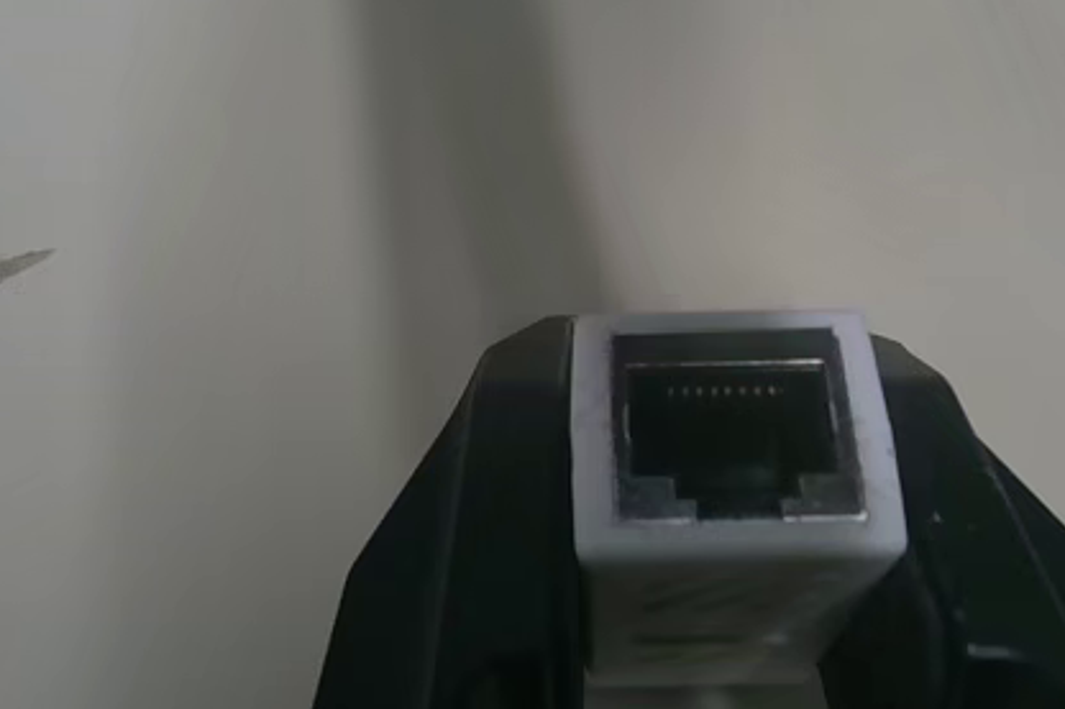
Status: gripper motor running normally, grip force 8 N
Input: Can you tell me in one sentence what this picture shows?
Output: A white block with a network-style socket in its end is held between two dark gripper fingers above a plain, pale grey surface.
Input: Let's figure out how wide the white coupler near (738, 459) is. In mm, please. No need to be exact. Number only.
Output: 21
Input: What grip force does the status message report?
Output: 8 N
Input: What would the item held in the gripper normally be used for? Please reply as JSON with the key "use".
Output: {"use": "connecting network cables"}
